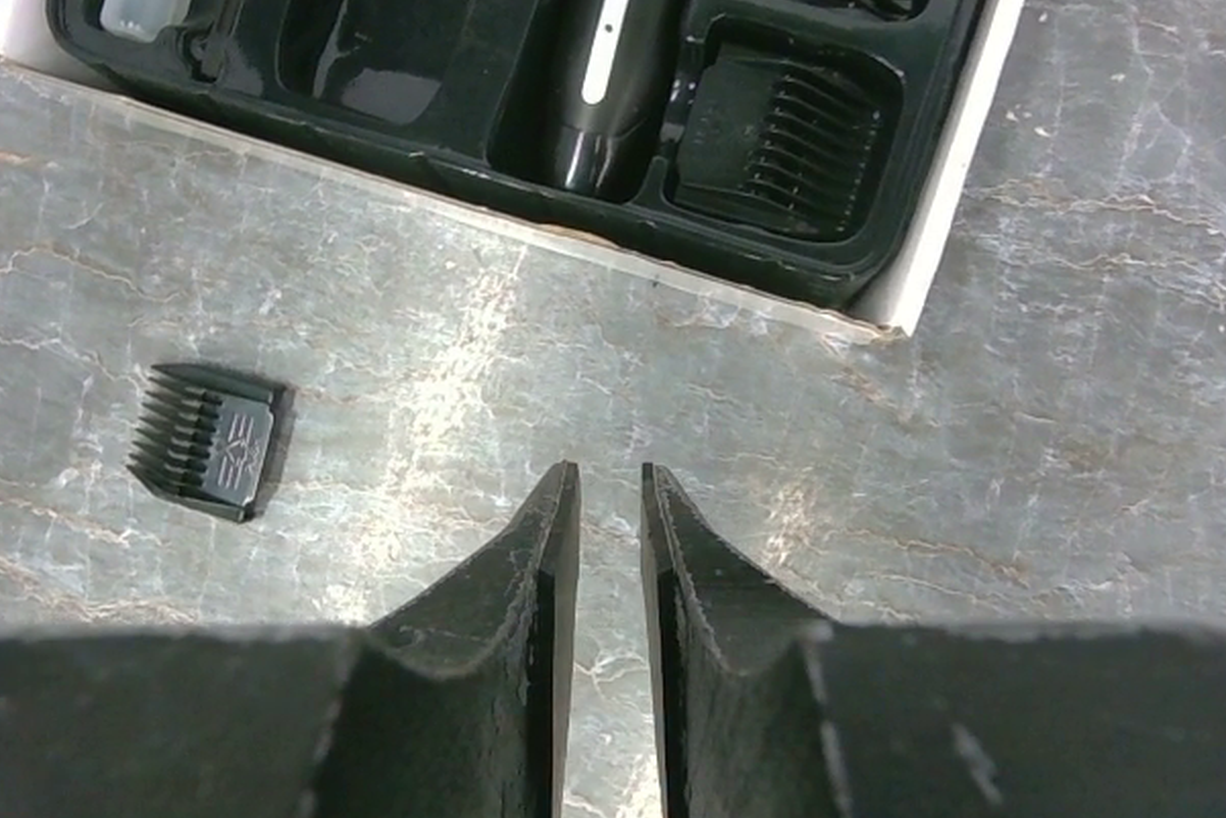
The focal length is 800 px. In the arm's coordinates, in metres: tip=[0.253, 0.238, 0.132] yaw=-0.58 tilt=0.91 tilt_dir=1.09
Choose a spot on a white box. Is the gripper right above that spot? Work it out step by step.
White box: pixel (19, 39)
Where the gripper would land: (656, 450)
Offset right in the image: about -0.180 m
Offset up in the image: about 0.122 m
Image right, in the arm's axes = (cos(yaw), sin(yaw)) = (cos(-0.58), sin(-0.58)) = (0.836, -0.548)
Image up, in the arm's axes = (-sin(yaw), cos(yaw)) = (0.548, 0.836)
Move = offset right * image right + offset up * image up = -0.180 * (0.836, -0.548) + 0.122 * (0.548, 0.836) = (-0.084, 0.201) m
Goal = tip + move = (0.253, 0.238) + (-0.084, 0.201) = (0.169, 0.439) m
Distance to move = sqrt((-0.084)^2 + 0.201^2) = 0.218 m
Lined up (within 0.02 m)? 0.218 >= 0.02, so no
